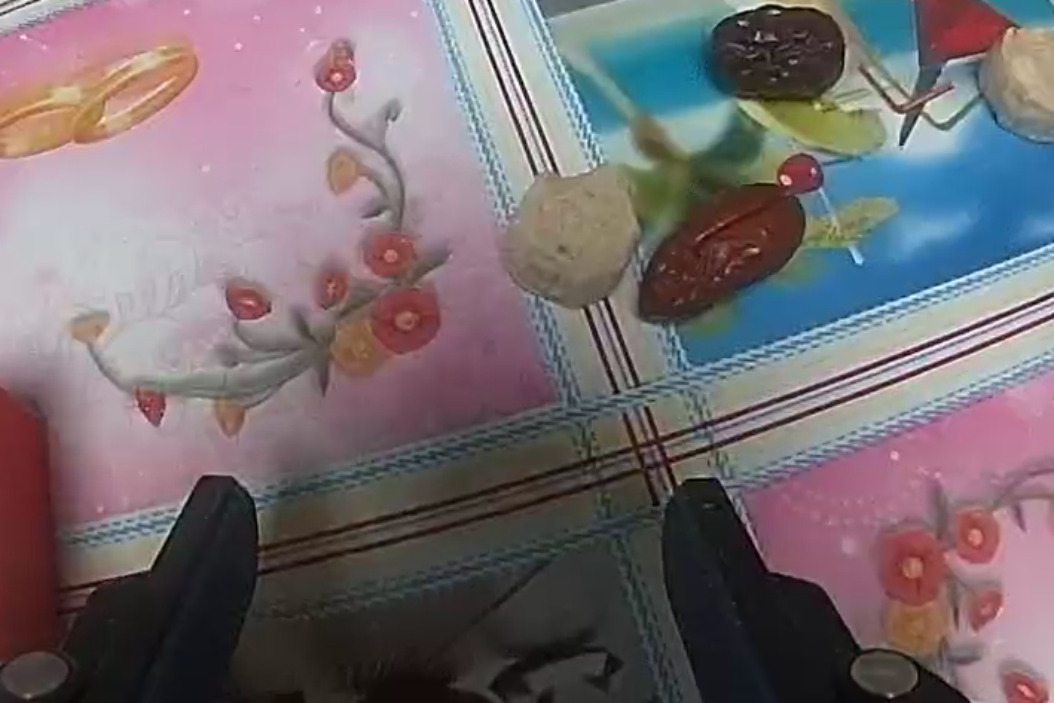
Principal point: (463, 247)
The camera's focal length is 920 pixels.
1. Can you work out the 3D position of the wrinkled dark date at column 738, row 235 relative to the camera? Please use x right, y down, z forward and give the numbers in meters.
0.045, -0.004, 0.145
